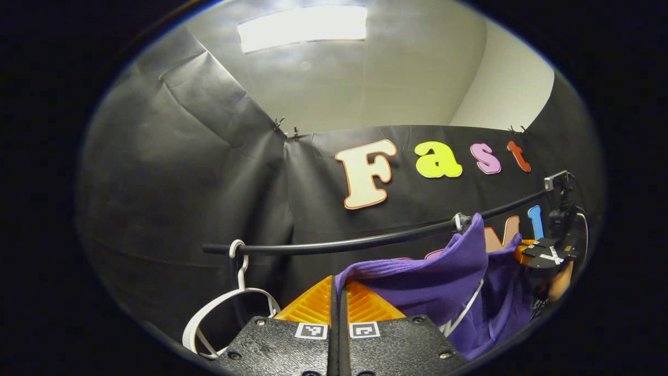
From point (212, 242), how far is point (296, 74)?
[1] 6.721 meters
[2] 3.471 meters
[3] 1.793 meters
[3]
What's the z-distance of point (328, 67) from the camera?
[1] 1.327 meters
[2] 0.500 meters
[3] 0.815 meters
[1]
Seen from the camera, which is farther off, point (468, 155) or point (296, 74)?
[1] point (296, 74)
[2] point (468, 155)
[1]
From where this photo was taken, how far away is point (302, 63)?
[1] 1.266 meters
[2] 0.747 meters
[1]
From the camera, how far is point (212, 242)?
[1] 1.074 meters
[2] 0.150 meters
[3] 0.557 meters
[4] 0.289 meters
[4]
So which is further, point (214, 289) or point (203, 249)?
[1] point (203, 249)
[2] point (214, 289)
[2]
